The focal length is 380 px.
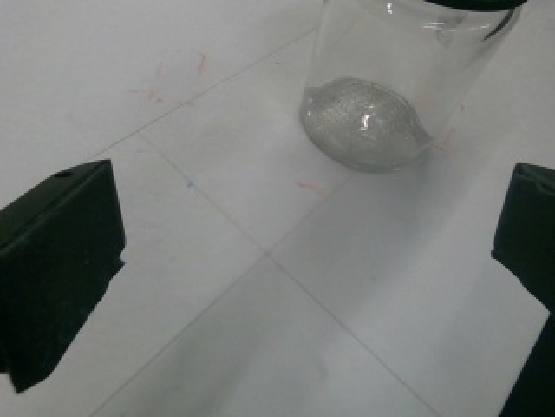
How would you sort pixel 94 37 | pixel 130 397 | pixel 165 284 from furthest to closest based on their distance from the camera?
pixel 94 37 → pixel 165 284 → pixel 130 397

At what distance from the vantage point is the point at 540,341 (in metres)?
0.158

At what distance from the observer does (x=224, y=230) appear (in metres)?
0.168

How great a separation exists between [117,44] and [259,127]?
10.3 centimetres

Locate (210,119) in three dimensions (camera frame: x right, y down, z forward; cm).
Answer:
(-3.5, -4.8, 20.1)

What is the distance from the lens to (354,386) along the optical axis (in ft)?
0.458

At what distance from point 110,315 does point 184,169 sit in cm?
7.3

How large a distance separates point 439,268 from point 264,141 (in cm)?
10.5

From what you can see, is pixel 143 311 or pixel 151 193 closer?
pixel 143 311

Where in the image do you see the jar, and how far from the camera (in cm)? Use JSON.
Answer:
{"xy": [382, 96], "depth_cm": 22.4}

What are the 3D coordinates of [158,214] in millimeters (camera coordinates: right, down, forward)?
(-52, 3, 168)

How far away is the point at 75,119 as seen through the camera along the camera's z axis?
191 mm

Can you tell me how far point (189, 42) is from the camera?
0.759ft

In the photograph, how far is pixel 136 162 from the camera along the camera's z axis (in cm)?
18.2

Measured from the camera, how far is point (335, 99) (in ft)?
0.715

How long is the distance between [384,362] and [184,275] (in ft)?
0.283

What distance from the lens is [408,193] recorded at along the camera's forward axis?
189 mm

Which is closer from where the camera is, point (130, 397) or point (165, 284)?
point (130, 397)
